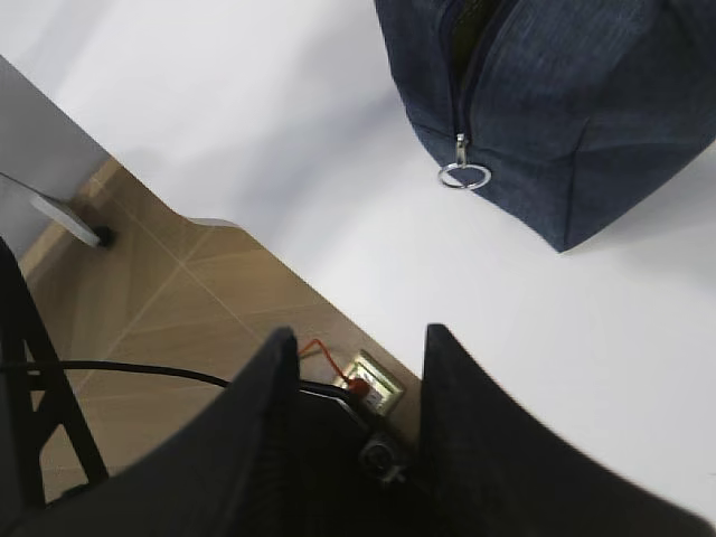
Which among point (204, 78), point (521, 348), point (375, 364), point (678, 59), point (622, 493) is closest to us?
point (622, 493)

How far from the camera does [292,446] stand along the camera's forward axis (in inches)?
4.32

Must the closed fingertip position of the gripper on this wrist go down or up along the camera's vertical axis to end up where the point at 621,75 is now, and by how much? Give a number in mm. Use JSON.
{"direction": "up", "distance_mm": 91}

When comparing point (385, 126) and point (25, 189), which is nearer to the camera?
point (385, 126)

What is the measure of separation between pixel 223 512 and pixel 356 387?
44.18 inches

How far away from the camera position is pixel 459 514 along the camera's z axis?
0.268 ft

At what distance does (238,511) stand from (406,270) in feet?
1.051

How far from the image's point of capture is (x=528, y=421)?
0.081 meters

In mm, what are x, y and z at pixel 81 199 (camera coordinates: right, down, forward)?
(-781, -135, 1544)

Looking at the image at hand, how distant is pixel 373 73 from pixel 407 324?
209mm

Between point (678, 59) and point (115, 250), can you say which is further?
point (115, 250)

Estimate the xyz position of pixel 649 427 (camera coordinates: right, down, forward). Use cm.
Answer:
(15.8, 9.9, 30.4)

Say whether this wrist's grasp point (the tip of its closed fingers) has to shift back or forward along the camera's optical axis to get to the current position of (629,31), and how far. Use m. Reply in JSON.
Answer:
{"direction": "forward", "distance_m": 0.076}

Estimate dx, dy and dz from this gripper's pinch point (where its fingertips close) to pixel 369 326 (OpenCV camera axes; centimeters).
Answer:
(0.7, 2.8, 25.3)

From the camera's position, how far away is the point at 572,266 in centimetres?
34.6

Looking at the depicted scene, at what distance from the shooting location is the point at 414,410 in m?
1.105

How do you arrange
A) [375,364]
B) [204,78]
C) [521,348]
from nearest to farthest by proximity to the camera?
[521,348]
[204,78]
[375,364]

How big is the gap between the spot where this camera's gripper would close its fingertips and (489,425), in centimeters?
4.6

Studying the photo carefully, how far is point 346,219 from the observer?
0.407 m

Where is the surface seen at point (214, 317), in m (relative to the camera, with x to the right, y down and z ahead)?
(-0.344, 0.162, 1.288)

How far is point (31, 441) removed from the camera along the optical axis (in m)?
0.476

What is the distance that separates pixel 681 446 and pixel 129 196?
1.456 meters

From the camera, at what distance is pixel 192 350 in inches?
50.30

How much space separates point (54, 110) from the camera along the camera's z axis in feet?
4.196

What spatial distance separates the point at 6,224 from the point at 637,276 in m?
1.462

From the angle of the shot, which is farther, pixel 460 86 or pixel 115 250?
pixel 115 250

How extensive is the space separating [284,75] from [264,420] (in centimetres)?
42.9
